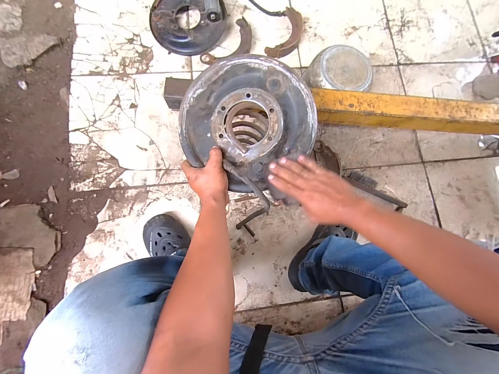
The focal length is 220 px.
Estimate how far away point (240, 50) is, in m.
0.78
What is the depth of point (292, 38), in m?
0.80
